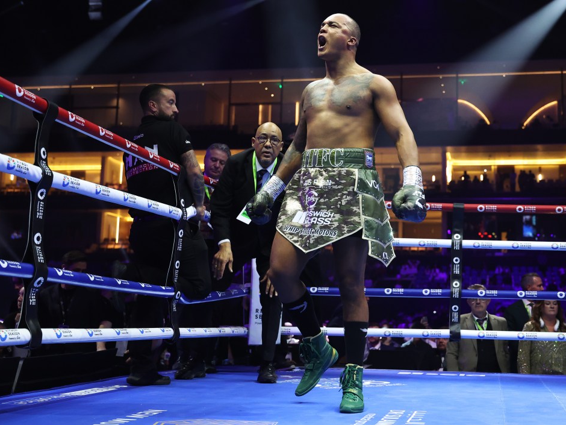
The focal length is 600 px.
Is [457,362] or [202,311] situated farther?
[457,362]

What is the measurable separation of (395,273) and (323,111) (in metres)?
11.9

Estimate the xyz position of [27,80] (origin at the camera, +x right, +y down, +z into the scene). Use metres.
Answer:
(-7.19, -3.71, 16.80)

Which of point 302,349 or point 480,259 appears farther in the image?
point 480,259

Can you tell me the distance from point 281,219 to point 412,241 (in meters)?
1.31

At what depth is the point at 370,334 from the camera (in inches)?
116

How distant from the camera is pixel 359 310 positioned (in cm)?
209

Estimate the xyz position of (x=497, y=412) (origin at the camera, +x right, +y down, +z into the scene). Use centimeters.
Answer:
(66, 62, 184)

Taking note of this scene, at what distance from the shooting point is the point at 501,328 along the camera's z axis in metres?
4.34

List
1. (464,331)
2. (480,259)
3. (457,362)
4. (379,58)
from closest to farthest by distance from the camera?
(464,331), (457,362), (379,58), (480,259)

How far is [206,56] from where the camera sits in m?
12.6

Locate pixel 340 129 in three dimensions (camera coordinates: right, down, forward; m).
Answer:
(0.20, -0.29, 2.10)

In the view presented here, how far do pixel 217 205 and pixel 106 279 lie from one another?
104 centimetres

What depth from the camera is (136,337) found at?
2121mm

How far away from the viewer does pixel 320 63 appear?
13.8 meters

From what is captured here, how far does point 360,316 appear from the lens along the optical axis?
209 cm

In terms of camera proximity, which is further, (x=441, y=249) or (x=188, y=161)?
(x=441, y=249)

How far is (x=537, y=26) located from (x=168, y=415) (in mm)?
12104

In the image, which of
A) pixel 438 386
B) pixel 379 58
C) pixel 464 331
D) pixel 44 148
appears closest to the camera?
pixel 44 148

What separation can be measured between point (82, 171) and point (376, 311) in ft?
35.4

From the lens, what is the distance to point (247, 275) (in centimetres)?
406

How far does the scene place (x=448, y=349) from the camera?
13.9 ft

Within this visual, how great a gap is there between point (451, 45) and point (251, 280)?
9327mm
